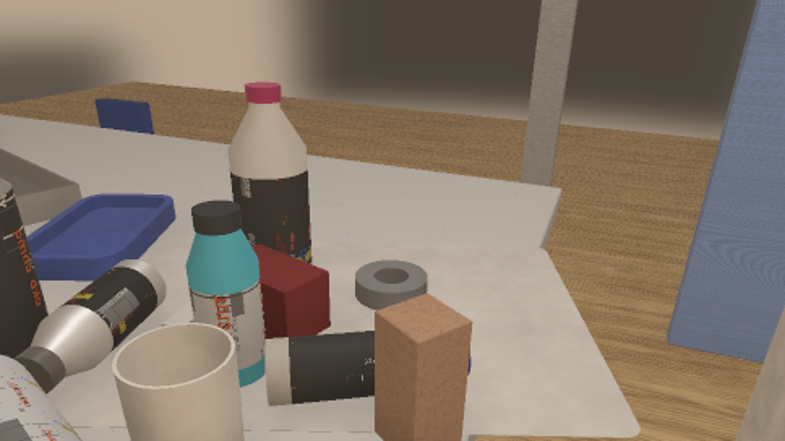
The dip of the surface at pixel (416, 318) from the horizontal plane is 0 deg.
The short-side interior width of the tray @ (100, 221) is 8.8 cm.
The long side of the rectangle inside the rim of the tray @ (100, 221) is 16.5 cm.
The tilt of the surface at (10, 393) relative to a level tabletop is 26 deg.
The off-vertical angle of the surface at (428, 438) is 0 deg.
